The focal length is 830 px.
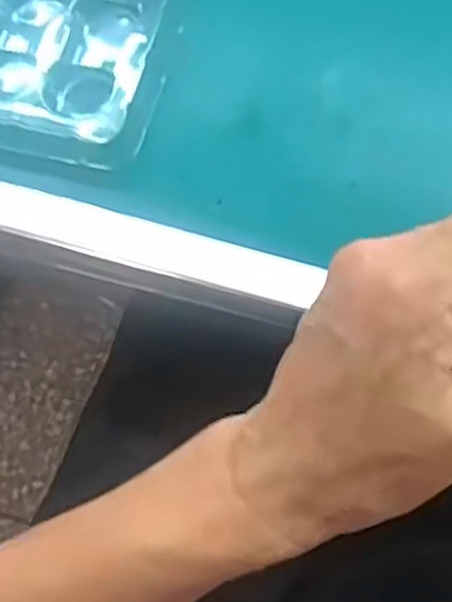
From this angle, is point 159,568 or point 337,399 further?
point 159,568

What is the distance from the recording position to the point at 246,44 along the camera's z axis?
0.360m

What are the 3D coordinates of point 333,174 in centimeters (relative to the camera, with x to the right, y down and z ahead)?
(4.5, -5.3, 34.5)

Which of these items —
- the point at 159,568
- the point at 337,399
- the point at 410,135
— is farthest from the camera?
the point at 410,135

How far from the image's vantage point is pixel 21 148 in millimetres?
357

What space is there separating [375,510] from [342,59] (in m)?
0.196

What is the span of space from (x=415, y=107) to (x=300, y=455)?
170mm

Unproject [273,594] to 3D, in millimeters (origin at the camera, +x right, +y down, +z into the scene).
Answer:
(23, 134, 395)

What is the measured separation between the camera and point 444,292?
231mm

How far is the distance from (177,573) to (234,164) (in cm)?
16.4

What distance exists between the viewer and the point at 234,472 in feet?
0.882

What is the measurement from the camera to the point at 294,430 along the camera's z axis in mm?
255

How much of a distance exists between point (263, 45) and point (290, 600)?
25.2cm

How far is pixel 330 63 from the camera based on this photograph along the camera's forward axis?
0.355 metres

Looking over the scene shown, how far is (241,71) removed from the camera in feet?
1.174

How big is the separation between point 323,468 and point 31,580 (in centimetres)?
10.1

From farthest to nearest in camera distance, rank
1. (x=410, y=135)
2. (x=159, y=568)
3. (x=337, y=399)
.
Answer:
(x=410, y=135), (x=159, y=568), (x=337, y=399)

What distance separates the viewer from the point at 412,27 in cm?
35.8

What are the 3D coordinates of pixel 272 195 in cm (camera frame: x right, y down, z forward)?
(2.0, -4.4, 34.6)

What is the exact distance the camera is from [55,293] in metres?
1.085

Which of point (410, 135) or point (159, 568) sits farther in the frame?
point (410, 135)
